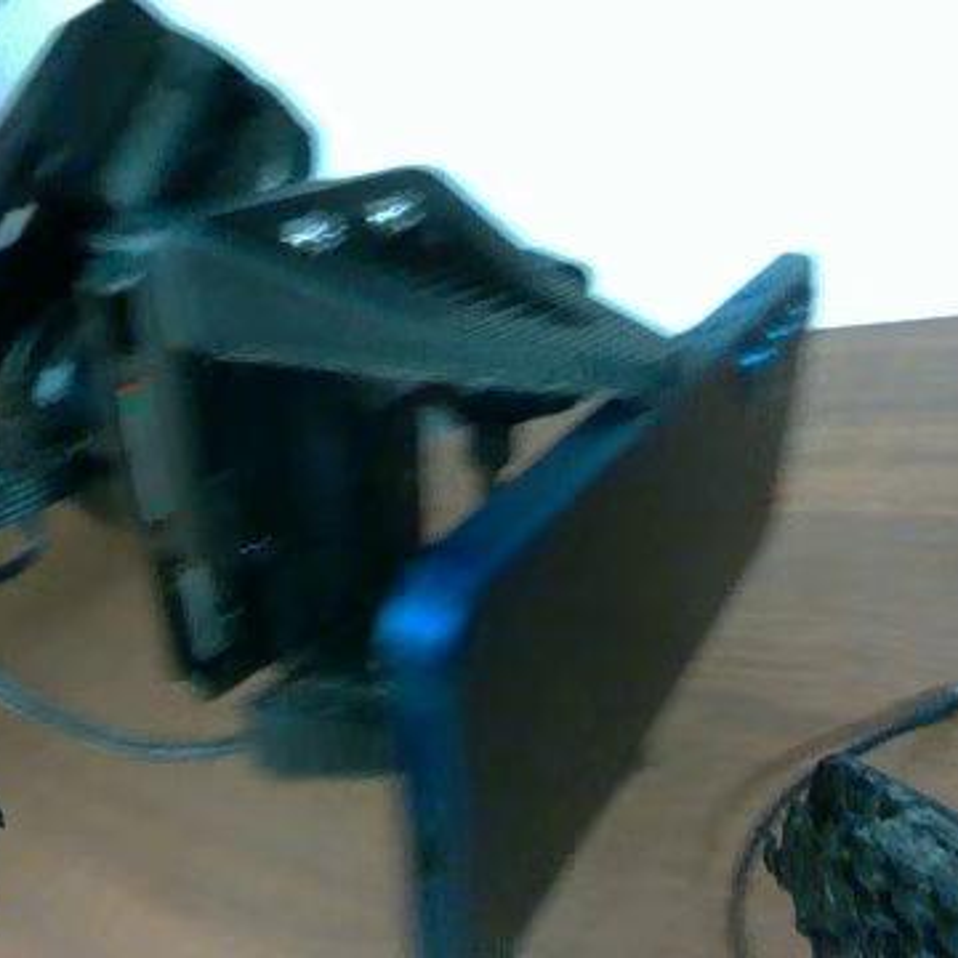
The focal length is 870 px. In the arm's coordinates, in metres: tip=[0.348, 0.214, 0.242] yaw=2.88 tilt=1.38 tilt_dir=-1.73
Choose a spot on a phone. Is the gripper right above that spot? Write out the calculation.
Phone: at (549, 613)
Spot straight below the gripper: (450, 855)
Gap right in the image ≈ 0.019 m
Gap up in the image ≈ 0.024 m
Image right, in the arm's axes = (cos(yaw), sin(yaw)) = (cos(2.88), sin(2.88)) = (-0.966, 0.259)
Image up, in the arm's axes = (-sin(yaw), cos(yaw)) = (-0.259, -0.966)
Move = gap right × image right + gap up × image up = 0.019 × (-0.966, 0.259) + 0.024 × (-0.259, -0.966) = (-0.025, -0.018) m
Target = tip + move = (0.348, 0.214) + (-0.025, -0.018) = (0.323, 0.196) m
Length of the move = √((-0.025)² + (-0.018)²) = 0.031 m
Lined up (within 0.02 m)? 0.031 ≥ 0.02, so no
